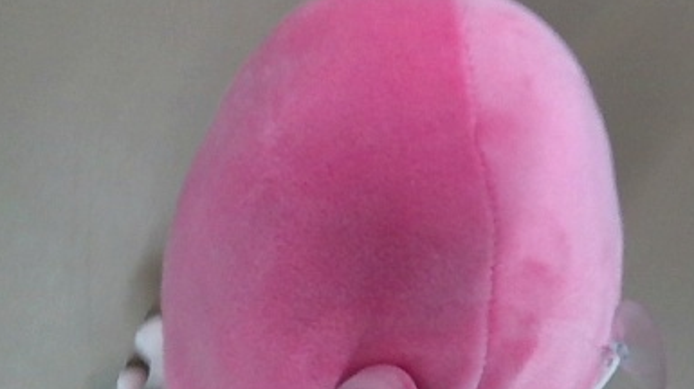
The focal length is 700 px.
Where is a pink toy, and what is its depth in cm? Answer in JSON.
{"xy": [395, 238], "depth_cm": 15.8}
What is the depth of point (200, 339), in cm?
16.8
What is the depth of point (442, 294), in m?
0.156
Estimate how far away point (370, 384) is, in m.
0.140
